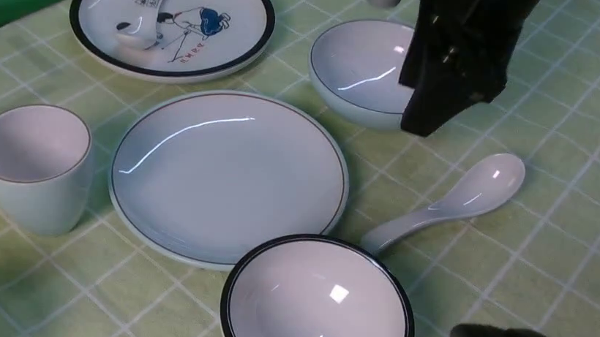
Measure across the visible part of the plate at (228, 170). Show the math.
True size ≈ 17.9 cm
Edge pixels: (119, 214), (329, 136)
Apparent size = √((329 - 119)² + (214 - 136)²) = 224 px
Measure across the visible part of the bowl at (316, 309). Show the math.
True size ≈ 11.1 cm
Edge pixels: (222, 324), (413, 324)
Apparent size = 413 - 222 = 191 px
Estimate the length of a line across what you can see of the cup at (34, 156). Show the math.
True size ≈ 8.7 cm
Edge pixels: (34, 104), (34, 232)
Apparent size = 232 - 104 = 128 px
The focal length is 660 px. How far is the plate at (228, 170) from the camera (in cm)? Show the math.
Depth = focal length × true size / apparent size = 660 × 17.9 / 224 = 52.7 cm
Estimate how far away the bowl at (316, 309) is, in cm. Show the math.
Depth = focal length × true size / apparent size = 660 × 11.1 / 191 = 38.4 cm
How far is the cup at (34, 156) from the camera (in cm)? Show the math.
Depth = focal length × true size / apparent size = 660 × 8.7 / 128 = 44.9 cm
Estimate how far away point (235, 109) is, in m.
0.55
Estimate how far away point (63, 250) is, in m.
0.46
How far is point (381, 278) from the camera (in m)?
0.41
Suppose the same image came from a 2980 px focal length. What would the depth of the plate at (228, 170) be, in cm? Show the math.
Depth = focal length × true size / apparent size = 2980 × 17.9 / 224 = 238.1 cm
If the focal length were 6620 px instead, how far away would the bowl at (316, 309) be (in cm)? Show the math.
Depth = focal length × true size / apparent size = 6620 × 11.1 / 191 = 384.7 cm
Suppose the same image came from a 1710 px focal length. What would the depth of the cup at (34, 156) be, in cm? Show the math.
Depth = focal length × true size / apparent size = 1710 × 8.7 / 128 = 116.2 cm
